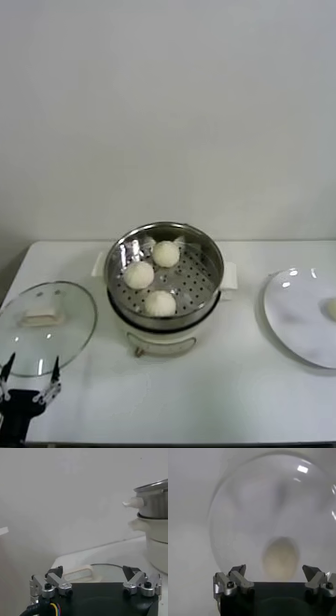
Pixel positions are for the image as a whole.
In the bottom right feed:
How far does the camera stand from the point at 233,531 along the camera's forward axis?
338mm

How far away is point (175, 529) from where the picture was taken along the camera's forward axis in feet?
1.108

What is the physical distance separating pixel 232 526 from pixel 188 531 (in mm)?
96

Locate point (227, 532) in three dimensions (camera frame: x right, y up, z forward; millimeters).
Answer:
(-54, -2, 338)

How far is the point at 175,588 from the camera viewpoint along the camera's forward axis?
35.0 cm

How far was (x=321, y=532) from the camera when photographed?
343 millimetres

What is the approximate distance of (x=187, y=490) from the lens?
0.332 m

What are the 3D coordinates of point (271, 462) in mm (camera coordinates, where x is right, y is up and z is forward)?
(41, 147, 314)

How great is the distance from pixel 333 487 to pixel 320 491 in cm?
3.2

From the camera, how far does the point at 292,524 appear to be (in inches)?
13.38

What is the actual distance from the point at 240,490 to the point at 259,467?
0.063 meters

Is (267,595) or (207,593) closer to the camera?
(267,595)

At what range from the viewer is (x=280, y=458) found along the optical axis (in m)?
0.316

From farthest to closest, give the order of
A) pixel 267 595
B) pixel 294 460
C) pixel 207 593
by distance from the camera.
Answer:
pixel 207 593
pixel 294 460
pixel 267 595

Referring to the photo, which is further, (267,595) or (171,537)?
(171,537)

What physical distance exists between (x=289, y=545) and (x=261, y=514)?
9.7 centimetres

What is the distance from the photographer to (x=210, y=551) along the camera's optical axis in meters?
0.343
